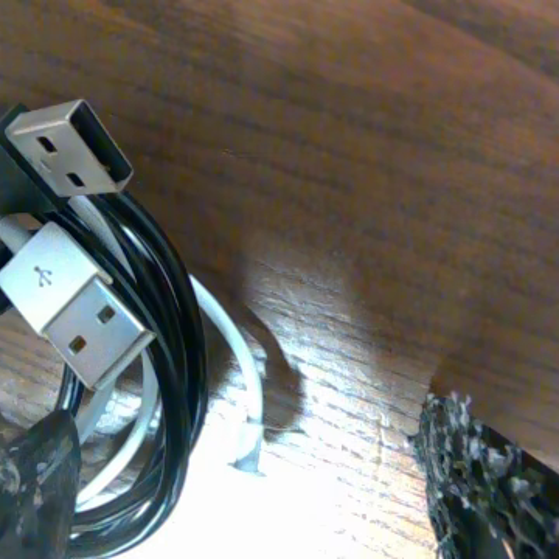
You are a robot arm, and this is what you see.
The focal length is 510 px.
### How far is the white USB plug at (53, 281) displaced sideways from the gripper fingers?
0.030 meters left

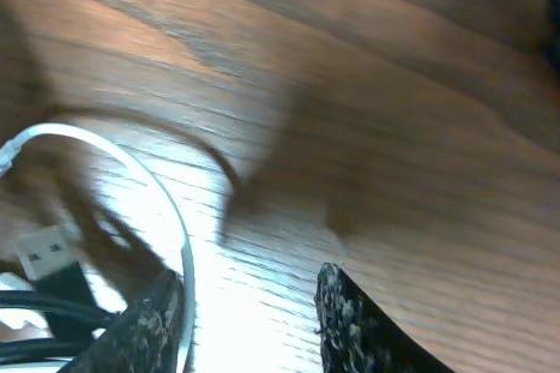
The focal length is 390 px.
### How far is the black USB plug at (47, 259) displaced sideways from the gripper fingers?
0.063 meters left

